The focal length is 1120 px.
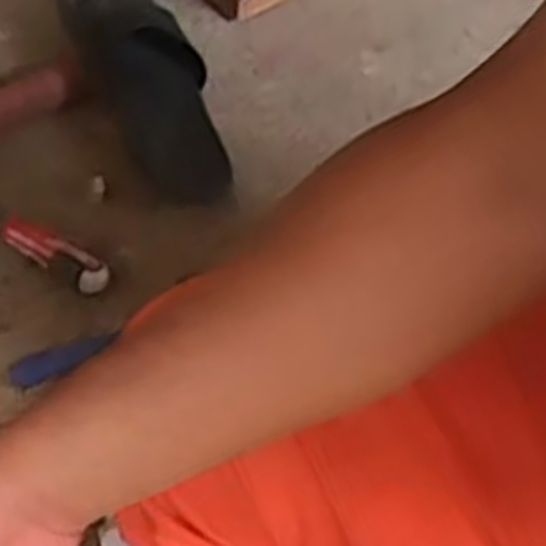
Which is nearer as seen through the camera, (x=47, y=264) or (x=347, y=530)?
(x=347, y=530)

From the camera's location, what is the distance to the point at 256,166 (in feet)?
3.183

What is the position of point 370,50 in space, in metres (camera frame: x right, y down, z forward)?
(0.092, -0.209, 1.044)

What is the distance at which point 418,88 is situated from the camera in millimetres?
1026

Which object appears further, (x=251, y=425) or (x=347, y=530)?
(x=347, y=530)

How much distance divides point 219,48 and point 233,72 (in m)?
0.029

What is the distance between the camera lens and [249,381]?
0.469 metres

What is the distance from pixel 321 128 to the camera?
1.000 metres

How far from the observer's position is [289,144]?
38.93 inches

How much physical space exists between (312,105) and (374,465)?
1.697ft

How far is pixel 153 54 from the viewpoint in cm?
94.7

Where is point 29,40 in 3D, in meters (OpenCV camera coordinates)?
(-0.237, -0.227, 1.065)

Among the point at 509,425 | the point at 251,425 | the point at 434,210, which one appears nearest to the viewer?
the point at 434,210

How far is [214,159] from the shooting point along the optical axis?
0.965 meters

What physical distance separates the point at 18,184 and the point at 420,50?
0.393 meters

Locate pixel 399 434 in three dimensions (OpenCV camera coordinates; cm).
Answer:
(6.0, 7.7, 54.7)

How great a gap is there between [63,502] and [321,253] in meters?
0.157

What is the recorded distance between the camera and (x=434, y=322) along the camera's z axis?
0.459 meters

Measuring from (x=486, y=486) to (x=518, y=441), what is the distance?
0.027 metres

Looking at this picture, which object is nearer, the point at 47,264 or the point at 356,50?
the point at 47,264

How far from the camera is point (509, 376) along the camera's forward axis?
20.89 inches

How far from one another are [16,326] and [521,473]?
0.457 metres

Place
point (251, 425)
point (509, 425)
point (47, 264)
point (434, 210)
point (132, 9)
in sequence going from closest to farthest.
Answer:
point (434, 210), point (251, 425), point (509, 425), point (47, 264), point (132, 9)
